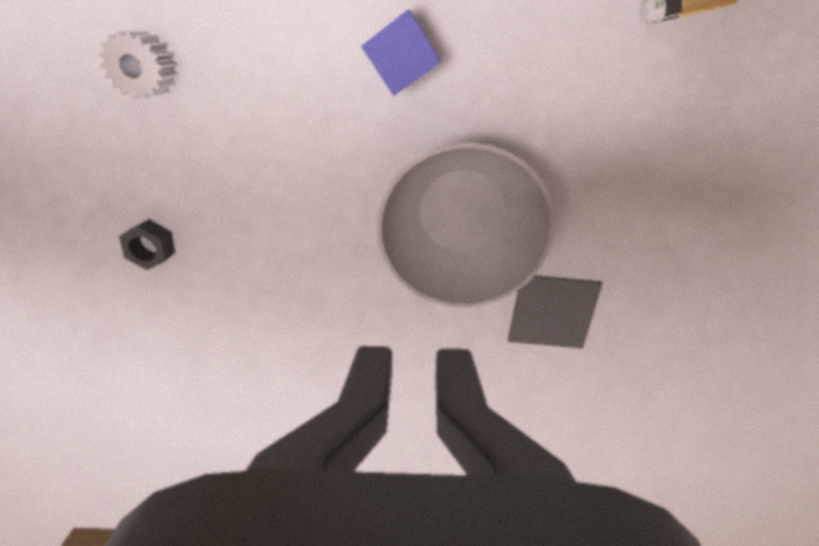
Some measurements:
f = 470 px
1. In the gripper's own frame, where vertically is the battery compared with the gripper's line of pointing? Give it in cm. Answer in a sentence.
On the wrist cam picture, the battery is away from where the fingers aim, vertically, by 8.6 cm up.
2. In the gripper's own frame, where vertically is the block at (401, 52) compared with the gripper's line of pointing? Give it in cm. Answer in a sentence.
On the wrist cam picture, the block at (401, 52) is away from where the fingers aim, vertically, by 6.4 cm up.
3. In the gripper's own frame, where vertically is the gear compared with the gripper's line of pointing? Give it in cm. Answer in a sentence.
On the wrist cam picture, the gear is away from where the fingers aim, vertically, by 5.3 cm up.
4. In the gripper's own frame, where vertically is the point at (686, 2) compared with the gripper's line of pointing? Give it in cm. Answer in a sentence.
On the wrist cam picture, the point at (686, 2) is away from where the fingers aim, vertically, by 8.9 cm up.
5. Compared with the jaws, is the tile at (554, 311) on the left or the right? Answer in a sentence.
Relative to my fingers, the tile at (554, 311) is on my right.
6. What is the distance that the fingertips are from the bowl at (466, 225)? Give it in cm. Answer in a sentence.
Measured from the fingertips, the bowl is 24.2 cm away.
